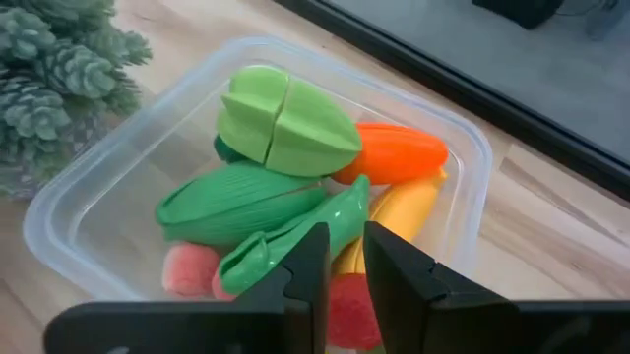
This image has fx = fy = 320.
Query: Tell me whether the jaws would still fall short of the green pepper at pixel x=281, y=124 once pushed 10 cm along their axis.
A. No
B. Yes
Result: A
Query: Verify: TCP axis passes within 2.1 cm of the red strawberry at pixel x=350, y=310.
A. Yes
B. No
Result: B
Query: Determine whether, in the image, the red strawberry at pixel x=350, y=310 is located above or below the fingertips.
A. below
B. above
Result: A
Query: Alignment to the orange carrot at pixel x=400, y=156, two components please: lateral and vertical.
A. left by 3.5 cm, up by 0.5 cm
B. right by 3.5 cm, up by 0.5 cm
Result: B
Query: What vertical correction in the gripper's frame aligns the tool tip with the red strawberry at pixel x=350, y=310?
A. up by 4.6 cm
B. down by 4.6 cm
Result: B
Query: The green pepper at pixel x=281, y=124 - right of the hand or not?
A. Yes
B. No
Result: B
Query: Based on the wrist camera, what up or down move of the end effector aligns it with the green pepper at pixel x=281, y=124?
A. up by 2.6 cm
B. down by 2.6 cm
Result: A
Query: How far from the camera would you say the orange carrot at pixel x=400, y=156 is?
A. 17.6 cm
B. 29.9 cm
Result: A
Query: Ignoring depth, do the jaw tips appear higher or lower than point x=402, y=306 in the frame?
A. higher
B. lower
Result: A
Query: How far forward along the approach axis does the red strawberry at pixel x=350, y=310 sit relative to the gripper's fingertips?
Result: 1.4 cm
